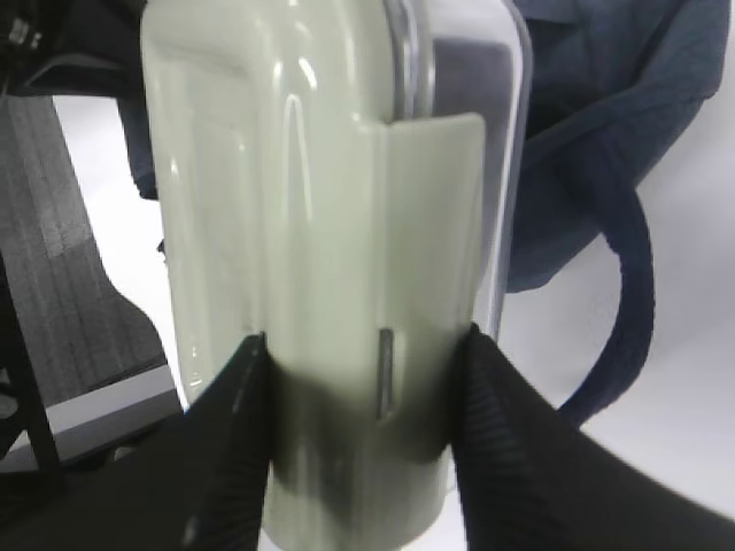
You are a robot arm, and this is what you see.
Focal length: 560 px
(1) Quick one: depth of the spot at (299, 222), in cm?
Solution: about 10.0 cm
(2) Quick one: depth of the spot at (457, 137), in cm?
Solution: about 9.7 cm
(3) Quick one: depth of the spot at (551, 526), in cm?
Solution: about 6.1 cm
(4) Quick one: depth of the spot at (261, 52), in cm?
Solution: about 9.6 cm
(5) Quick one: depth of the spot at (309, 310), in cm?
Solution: about 10.1 cm
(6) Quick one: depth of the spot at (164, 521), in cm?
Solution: about 6.0 cm
